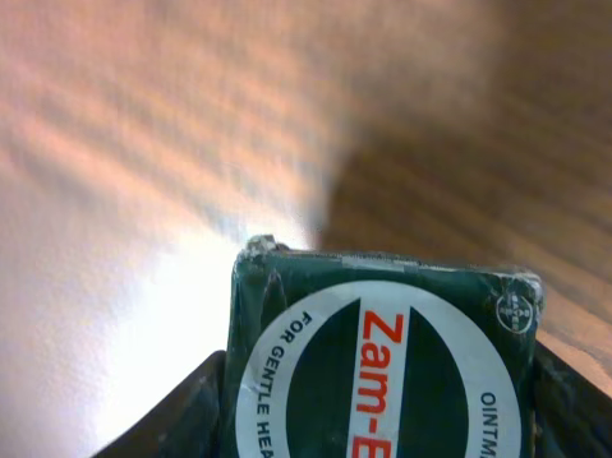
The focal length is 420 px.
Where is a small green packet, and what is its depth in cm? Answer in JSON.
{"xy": [381, 347], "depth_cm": 7.6}
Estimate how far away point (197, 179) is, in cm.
13.6
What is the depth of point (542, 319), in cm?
14.1
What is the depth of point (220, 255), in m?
0.14
